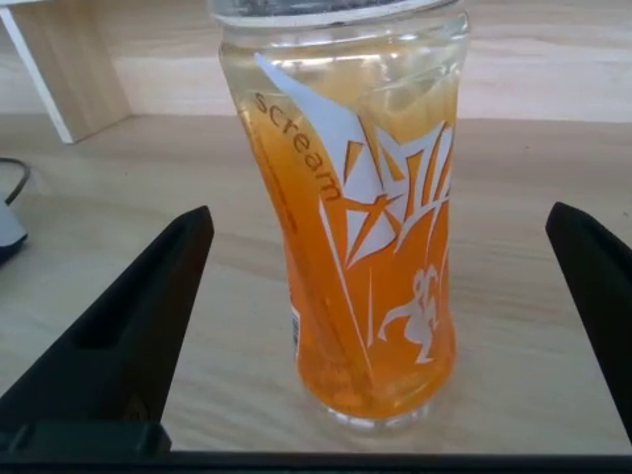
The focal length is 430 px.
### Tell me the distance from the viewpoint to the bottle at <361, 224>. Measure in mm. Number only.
119

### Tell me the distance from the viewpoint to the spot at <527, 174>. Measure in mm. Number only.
347

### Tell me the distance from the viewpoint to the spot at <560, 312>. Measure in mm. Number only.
226

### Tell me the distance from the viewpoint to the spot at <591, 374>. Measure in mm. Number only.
193

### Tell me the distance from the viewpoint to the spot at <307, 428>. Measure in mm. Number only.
196

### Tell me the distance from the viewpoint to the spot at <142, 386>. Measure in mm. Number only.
83

